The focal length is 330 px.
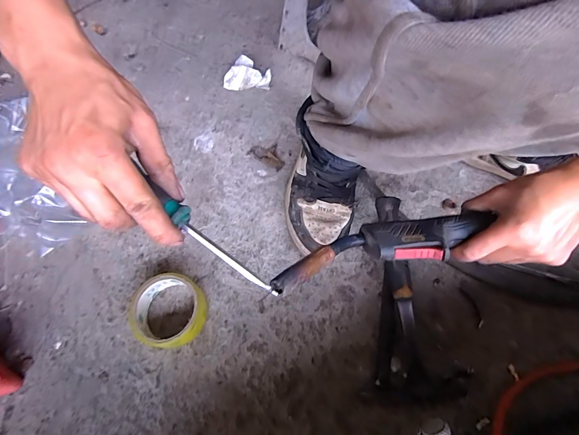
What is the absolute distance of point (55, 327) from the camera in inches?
18.86

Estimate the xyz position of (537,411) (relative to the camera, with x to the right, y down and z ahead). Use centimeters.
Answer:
(31.7, 24.7, 42.8)

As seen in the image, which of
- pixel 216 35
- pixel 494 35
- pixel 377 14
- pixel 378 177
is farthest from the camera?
pixel 216 35

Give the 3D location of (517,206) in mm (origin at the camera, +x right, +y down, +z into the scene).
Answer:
(215, -10, 316)

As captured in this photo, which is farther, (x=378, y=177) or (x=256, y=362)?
(x=378, y=177)

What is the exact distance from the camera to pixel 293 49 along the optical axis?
2.258ft

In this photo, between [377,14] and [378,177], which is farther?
[378,177]

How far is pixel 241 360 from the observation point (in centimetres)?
45.8

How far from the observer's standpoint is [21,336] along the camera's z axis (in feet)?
1.561

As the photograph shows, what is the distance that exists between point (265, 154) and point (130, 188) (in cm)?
39.8

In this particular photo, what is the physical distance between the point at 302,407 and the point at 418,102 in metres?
0.402

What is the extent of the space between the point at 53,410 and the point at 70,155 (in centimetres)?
40.6

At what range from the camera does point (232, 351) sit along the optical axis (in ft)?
1.518

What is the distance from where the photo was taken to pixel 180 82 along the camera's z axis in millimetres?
687

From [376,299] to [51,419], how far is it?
0.460 meters

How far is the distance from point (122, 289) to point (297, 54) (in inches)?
21.83

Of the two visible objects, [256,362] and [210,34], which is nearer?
[256,362]

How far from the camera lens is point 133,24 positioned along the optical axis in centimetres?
75.9

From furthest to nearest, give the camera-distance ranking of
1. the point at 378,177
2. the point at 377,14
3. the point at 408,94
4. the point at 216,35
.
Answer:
the point at 216,35 → the point at 378,177 → the point at 408,94 → the point at 377,14

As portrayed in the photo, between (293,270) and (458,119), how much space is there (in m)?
0.169

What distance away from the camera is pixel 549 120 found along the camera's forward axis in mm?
124

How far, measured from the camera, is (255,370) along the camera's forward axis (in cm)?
45.2

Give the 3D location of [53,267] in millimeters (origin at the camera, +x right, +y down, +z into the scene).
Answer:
(-368, 78, 522)
